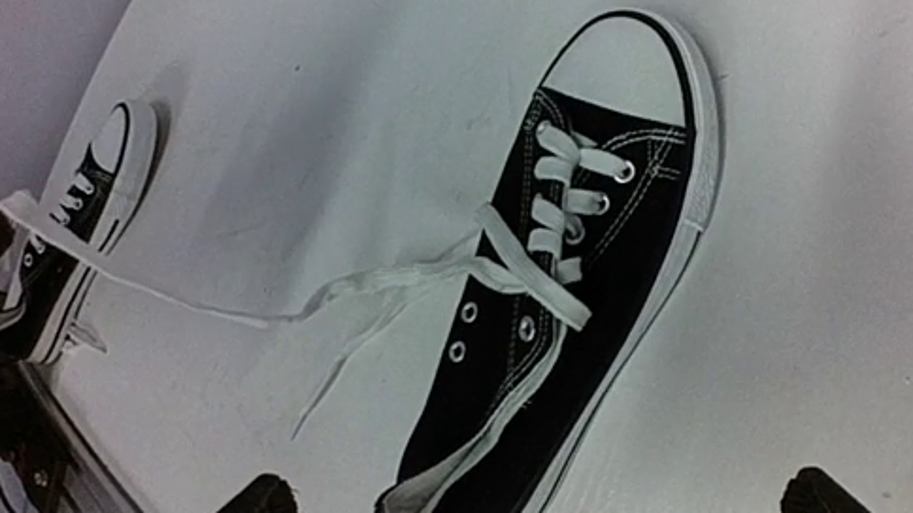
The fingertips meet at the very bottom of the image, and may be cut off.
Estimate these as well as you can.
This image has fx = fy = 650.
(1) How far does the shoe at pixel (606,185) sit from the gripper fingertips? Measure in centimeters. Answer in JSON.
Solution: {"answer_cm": 17.8}
